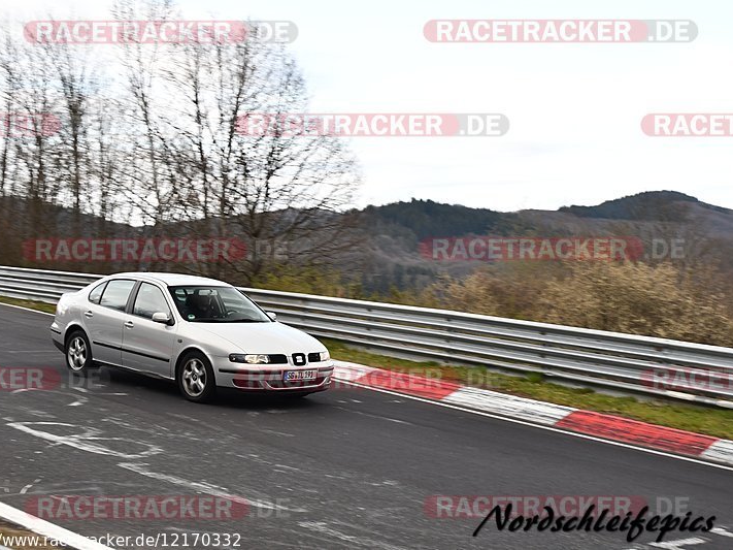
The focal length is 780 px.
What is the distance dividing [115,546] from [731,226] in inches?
1668

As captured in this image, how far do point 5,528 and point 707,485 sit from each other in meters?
6.08

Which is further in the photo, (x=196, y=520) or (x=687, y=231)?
(x=687, y=231)

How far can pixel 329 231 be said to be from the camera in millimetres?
20249

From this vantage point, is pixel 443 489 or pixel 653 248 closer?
pixel 443 489

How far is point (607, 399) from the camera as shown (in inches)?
430

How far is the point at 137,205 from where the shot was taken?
2221 centimetres

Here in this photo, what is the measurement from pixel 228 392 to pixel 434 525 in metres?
4.22

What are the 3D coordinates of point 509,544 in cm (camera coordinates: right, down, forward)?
(100, 188, 548)

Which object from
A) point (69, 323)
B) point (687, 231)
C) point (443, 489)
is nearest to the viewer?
point (443, 489)

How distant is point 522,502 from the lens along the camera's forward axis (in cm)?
644

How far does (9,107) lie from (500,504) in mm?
31527

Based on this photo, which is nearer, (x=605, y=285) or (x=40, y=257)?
(x=605, y=285)

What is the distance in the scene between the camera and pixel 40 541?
4776mm

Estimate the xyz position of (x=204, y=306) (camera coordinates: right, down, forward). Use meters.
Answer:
(-2.12, 0.42, 10.27)

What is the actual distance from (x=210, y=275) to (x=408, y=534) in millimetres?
16369

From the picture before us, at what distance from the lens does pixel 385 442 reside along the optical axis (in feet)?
26.9

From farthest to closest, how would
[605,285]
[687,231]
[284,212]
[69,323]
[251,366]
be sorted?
[687,231]
[284,212]
[605,285]
[69,323]
[251,366]

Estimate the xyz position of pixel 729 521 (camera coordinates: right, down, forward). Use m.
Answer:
(2.94, 1.99, 6.33)

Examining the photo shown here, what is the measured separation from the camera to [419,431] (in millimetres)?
8774

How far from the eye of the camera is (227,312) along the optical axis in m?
10.4

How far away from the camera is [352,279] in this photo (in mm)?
19719

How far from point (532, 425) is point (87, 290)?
6468 millimetres
